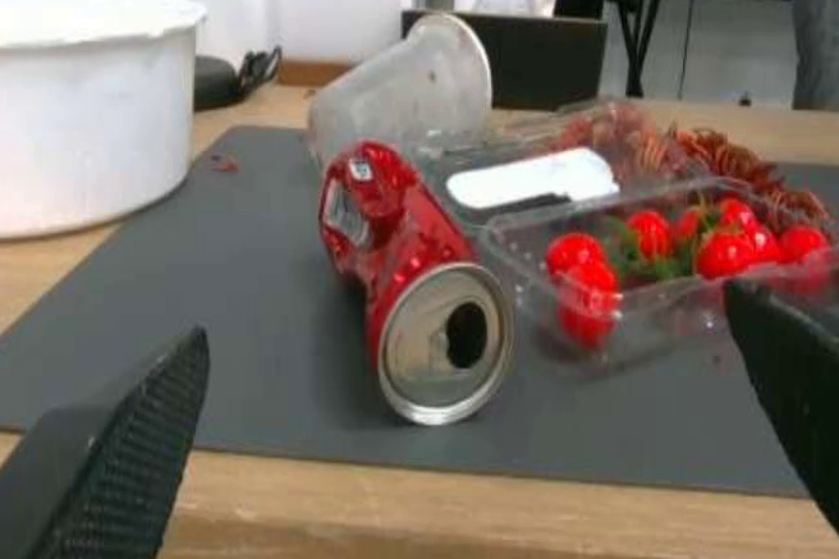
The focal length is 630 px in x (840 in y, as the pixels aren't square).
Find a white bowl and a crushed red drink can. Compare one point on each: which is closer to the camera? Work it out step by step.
White bowl: at (8, 114), depth ≈ 33.3 cm
Crushed red drink can: at (438, 312), depth ≈ 23.1 cm
Compare the depths: 23.1 < 33.3
Closer to the camera: crushed red drink can
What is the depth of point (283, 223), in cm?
40.8
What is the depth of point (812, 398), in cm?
9.4
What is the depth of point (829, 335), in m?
0.092
